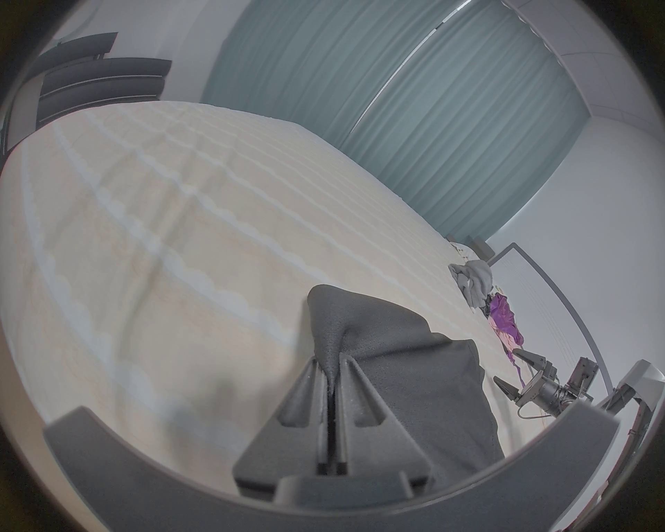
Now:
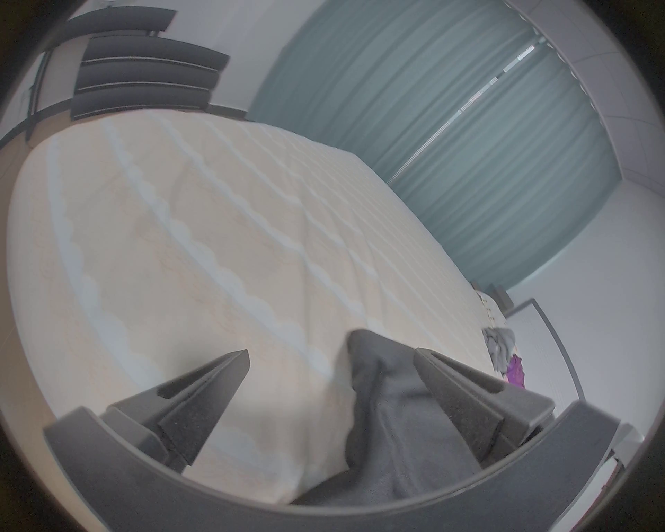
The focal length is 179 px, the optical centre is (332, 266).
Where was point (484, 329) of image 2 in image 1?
[451, 265]
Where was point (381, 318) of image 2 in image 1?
[210, 186]
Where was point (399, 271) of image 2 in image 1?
[282, 175]
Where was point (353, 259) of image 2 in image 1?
[203, 155]
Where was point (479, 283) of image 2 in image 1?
[455, 237]
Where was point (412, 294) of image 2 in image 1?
[295, 191]
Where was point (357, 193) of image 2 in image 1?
[266, 134]
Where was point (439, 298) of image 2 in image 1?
[361, 214]
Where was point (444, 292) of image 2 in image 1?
[376, 215]
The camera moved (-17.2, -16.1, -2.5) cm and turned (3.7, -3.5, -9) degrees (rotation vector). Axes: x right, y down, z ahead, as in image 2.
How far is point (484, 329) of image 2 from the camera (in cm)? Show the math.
In image 1: (451, 265)
Lens distortion: too large to triangulate
Estimated depth ≈ 61.2 cm
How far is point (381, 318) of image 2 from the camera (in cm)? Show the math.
In image 1: (210, 186)
Lens distortion: too large to triangulate
Estimated depth ≈ 20.9 cm
